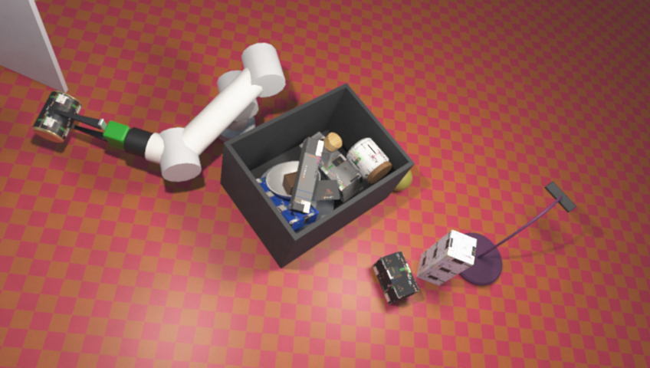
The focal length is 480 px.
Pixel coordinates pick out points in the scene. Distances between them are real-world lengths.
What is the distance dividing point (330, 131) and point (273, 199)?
0.356 meters

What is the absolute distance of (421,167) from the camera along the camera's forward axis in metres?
1.538

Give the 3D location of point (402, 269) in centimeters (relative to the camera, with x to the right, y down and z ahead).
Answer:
(20.9, 22.9, 127.7)

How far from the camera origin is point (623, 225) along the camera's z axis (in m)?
1.624

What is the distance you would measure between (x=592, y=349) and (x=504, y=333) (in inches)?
11.10

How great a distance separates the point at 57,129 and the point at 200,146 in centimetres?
33.9

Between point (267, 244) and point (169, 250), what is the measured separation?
0.251m

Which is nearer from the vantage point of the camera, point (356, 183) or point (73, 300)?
point (73, 300)

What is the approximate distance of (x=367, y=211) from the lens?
55.84 inches

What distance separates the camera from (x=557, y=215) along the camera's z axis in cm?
157.8

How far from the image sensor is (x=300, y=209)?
3.859ft

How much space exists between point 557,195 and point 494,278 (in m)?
0.301

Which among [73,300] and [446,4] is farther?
[446,4]

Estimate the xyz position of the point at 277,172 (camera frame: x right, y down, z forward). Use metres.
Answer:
(-0.133, -0.033, 1.320)

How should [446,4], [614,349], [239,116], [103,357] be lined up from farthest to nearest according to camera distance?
1. [446,4]
2. [614,349]
3. [239,116]
4. [103,357]

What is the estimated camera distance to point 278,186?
1305mm

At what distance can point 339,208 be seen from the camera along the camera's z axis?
1.151 metres

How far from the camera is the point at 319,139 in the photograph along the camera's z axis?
1.380 metres

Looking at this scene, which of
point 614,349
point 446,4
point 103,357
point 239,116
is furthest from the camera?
point 446,4

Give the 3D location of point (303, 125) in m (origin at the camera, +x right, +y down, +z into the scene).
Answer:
(-0.060, -0.168, 1.361)

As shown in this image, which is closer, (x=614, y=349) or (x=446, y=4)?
(x=614, y=349)

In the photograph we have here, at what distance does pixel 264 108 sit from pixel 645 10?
196.1 cm

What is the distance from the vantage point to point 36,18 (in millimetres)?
1116
